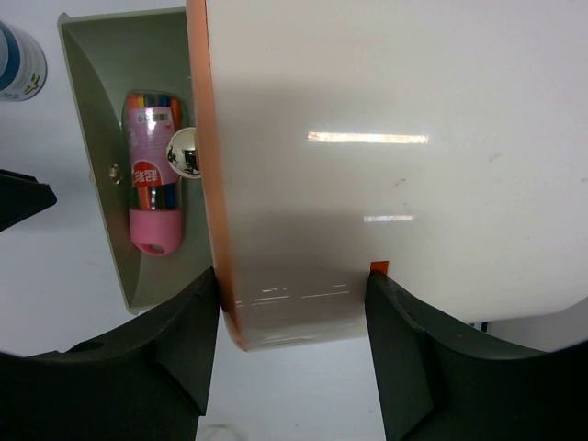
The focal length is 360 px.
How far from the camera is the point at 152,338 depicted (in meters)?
0.079

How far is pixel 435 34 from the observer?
4.21 inches

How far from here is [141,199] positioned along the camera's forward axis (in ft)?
0.927

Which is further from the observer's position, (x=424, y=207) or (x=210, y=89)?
(x=424, y=207)

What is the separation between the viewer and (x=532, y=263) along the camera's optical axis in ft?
0.467

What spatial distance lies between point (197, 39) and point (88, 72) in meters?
0.211

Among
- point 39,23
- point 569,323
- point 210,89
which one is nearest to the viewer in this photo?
point 210,89

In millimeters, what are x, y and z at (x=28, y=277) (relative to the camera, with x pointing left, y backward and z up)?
(270, -353, -51)

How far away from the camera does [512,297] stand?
0.153 meters

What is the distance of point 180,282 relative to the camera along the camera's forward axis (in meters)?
0.328

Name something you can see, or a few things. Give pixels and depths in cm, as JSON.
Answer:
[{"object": "cream drum", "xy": [367, 138], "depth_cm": 11.1}]

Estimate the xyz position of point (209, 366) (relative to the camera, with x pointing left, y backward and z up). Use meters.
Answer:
(0.032, -0.124, -0.049)

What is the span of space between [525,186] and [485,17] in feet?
0.187

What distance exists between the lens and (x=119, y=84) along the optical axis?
28.0cm

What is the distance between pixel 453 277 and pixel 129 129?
25.3 centimetres

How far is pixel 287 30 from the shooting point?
0.101 m

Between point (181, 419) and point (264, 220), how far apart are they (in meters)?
0.060

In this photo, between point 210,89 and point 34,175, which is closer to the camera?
point 210,89
